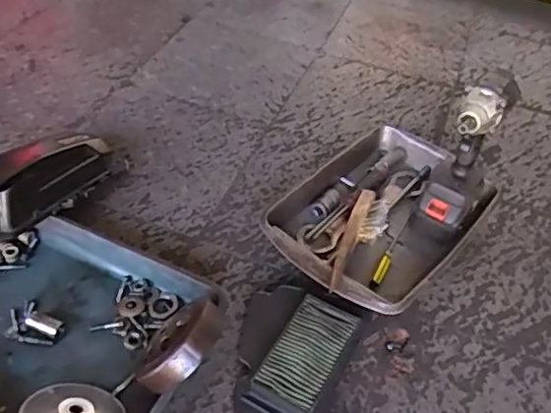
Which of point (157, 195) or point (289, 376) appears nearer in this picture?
point (289, 376)

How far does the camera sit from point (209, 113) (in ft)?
3.489

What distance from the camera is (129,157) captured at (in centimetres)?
95.4

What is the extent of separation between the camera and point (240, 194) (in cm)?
92.7

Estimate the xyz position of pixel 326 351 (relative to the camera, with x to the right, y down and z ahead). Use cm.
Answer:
(6.1, 17.6, 71.2)

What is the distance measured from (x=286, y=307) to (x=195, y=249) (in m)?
0.165

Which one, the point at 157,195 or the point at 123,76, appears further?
the point at 123,76

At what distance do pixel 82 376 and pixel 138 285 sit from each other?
14.2 centimetres

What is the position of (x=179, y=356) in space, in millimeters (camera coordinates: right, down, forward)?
(-101, 158, 619)

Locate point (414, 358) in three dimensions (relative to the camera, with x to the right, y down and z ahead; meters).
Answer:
(0.179, 0.195, 0.754)

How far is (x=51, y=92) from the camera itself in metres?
1.072

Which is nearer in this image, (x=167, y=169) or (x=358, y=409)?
(x=358, y=409)

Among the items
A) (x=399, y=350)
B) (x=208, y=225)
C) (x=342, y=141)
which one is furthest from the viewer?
(x=342, y=141)

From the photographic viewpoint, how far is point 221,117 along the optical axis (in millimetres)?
1059

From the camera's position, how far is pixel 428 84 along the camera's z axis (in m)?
1.202

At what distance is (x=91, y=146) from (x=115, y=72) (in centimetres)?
30.4

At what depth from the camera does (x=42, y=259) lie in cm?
79.9

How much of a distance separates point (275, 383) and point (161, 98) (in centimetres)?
61.1

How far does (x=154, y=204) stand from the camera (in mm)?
902

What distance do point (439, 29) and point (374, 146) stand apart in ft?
1.648

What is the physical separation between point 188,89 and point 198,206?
12.35 inches

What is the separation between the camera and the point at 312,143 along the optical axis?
1.035 m

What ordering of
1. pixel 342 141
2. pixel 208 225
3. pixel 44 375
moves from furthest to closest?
1. pixel 342 141
2. pixel 208 225
3. pixel 44 375
